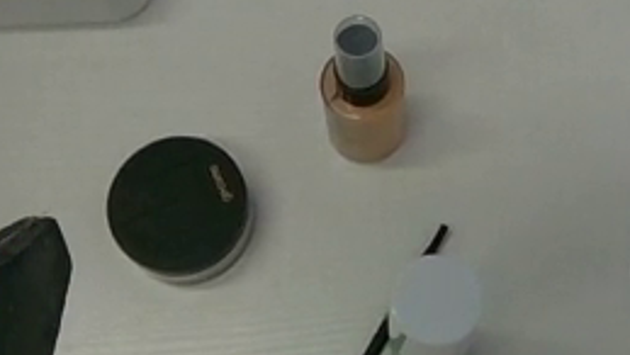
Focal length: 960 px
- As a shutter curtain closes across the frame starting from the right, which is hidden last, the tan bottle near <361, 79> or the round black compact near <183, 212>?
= the round black compact
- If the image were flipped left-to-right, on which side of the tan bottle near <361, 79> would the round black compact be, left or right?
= right
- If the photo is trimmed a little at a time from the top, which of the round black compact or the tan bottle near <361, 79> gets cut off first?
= the tan bottle
